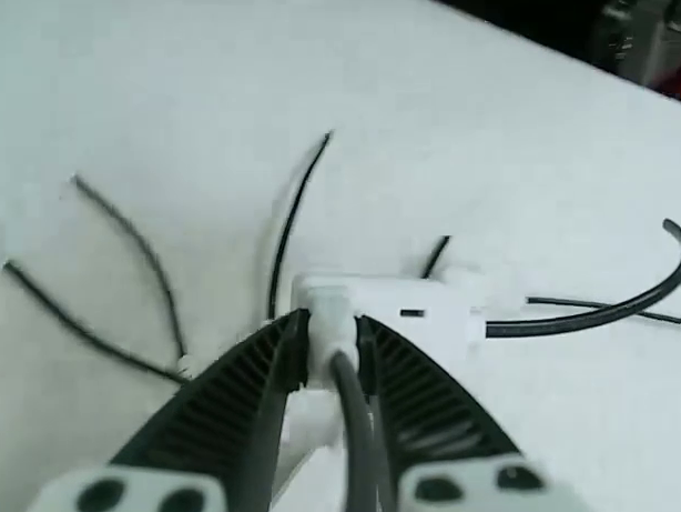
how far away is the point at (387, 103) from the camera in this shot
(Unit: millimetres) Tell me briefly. From the lens, the point at (387, 103) is about 335 millimetres away.
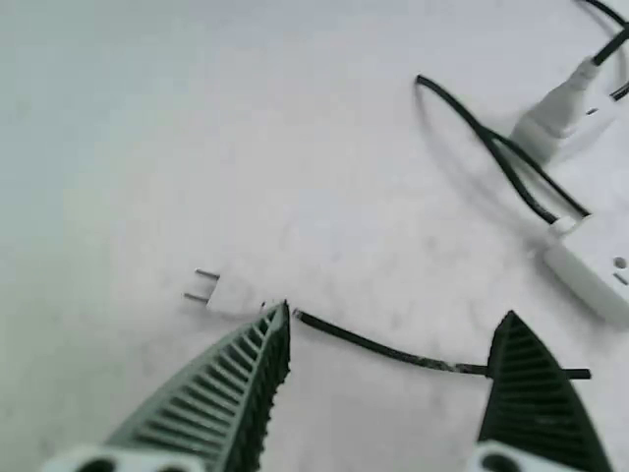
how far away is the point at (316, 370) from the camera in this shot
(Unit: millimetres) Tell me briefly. From the lens, the point at (316, 370) is about 182 millimetres away.
